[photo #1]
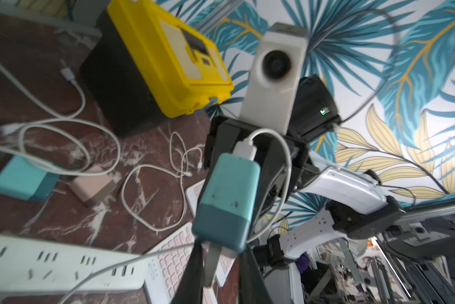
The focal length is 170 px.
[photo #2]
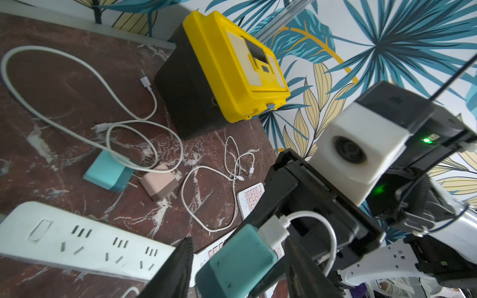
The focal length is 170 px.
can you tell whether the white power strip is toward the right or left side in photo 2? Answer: left
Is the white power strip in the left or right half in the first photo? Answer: left
